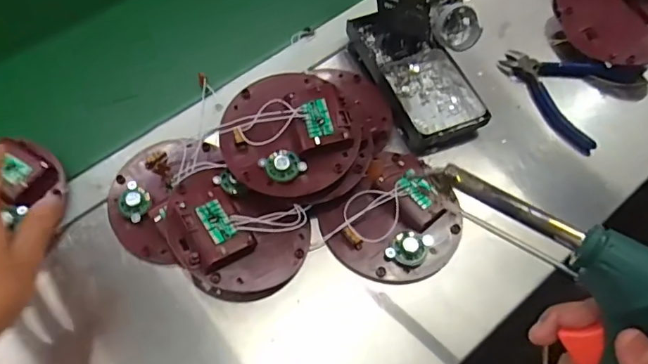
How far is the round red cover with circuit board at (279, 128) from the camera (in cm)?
44.0
